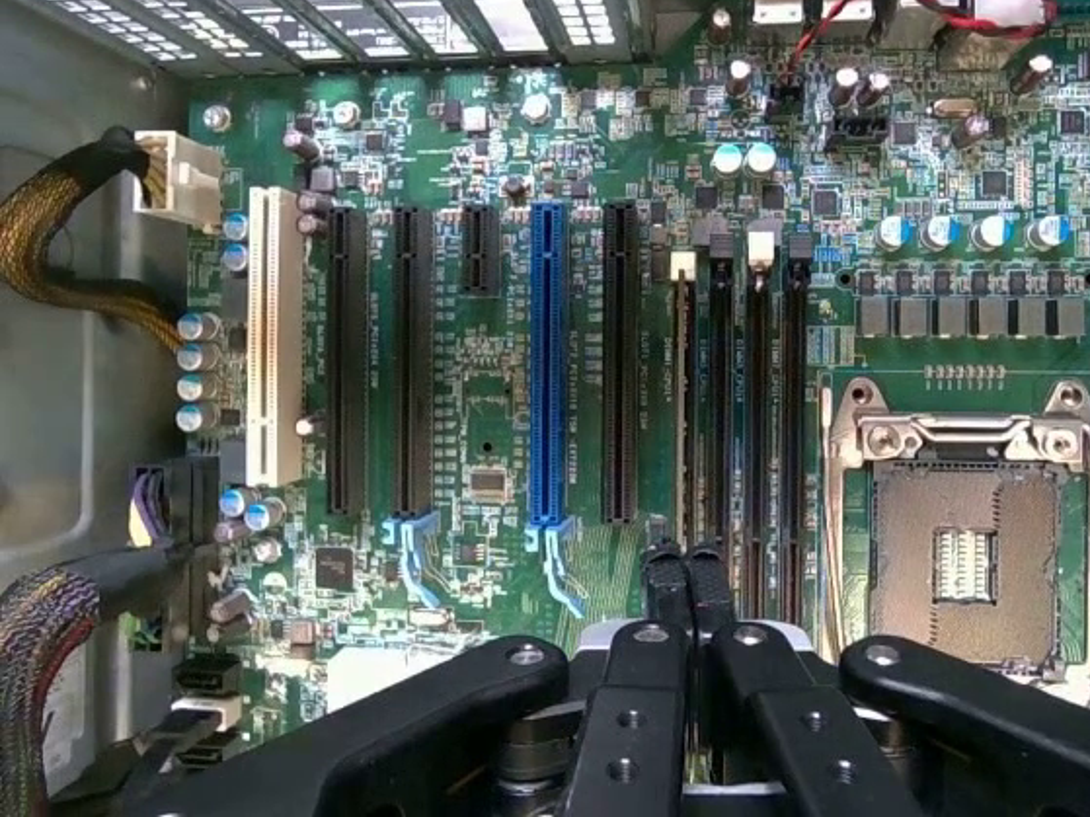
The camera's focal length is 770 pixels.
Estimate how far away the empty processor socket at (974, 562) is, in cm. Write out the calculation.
True size ≈ 4.7 cm
Opposite edges: (876, 561), (1054, 564)
Size in the image = √((1054 − 876)² + (564 − 561)²) = 178 px
Depth = focal length × true size / size in the image = 770 × 4.7 / 178 = 20.3 cm
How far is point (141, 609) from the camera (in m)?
0.18
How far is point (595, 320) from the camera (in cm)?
22.3
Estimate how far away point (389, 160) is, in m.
0.23
